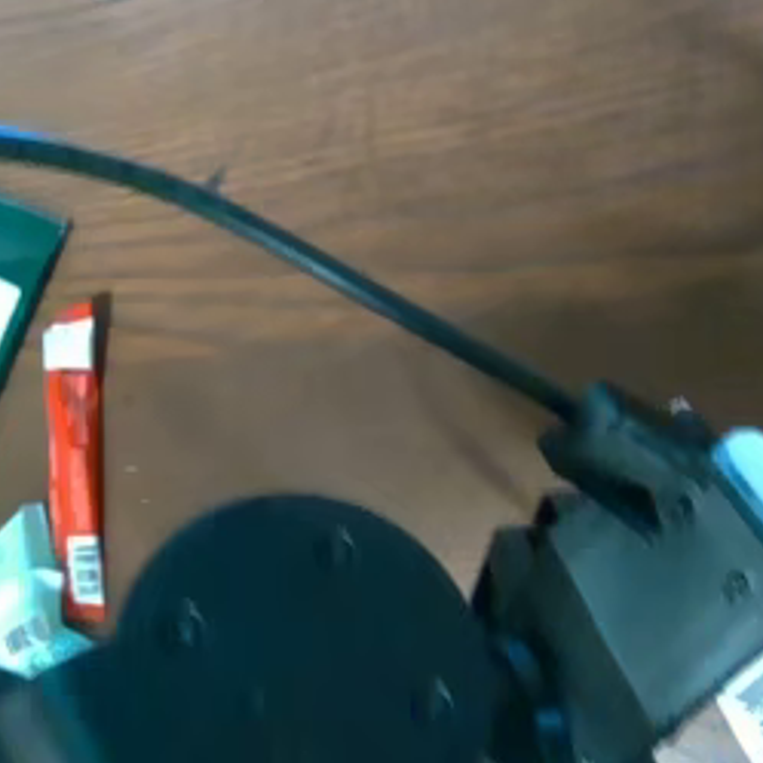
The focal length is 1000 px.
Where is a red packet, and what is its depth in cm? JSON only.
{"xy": [72, 338], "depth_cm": 49.5}
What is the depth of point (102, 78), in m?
0.531
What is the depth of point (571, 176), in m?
0.407
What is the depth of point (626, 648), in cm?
20.7
